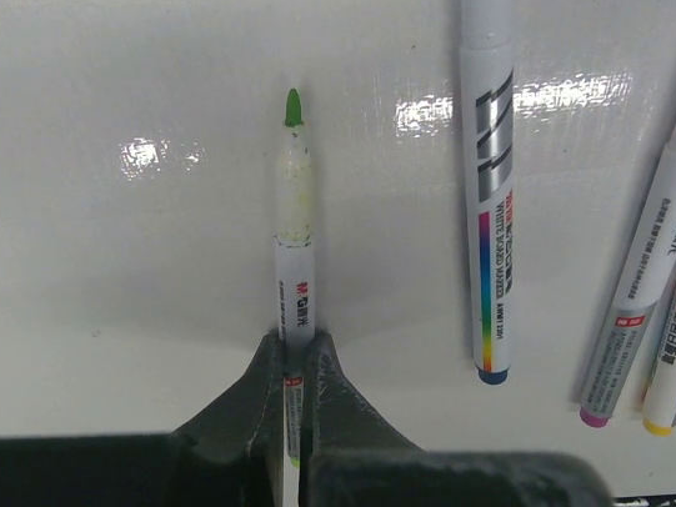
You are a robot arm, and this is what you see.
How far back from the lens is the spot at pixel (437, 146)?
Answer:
~110 millimeters
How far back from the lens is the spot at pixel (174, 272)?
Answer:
~130 millimeters
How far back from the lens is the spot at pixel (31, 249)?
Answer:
~124 millimeters
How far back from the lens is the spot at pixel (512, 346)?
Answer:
~142 millimeters
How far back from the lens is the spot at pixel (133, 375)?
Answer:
~155 millimeters
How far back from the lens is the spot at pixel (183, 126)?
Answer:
~106 millimeters
